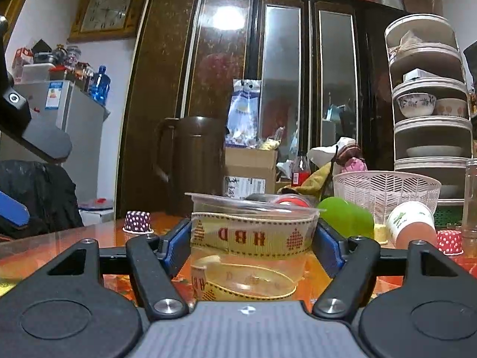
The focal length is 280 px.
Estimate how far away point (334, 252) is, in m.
0.095
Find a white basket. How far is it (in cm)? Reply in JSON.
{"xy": [379, 192], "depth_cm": 46.9}
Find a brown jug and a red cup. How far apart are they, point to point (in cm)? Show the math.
Brown jug: at (198, 138), depth ≈ 68.1 cm
Red cup: at (447, 238), depth ≈ 28.9 cm
Difference in the image plane ≈ 41.9 cm
Depth difference = 68.1 − 28.9 = 39.2 cm
Distance = √(difference in the image plane² + depth difference²) = √(41.9² + 39.2²) = 57.4 cm
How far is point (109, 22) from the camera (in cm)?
184.6
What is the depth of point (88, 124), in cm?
151.6
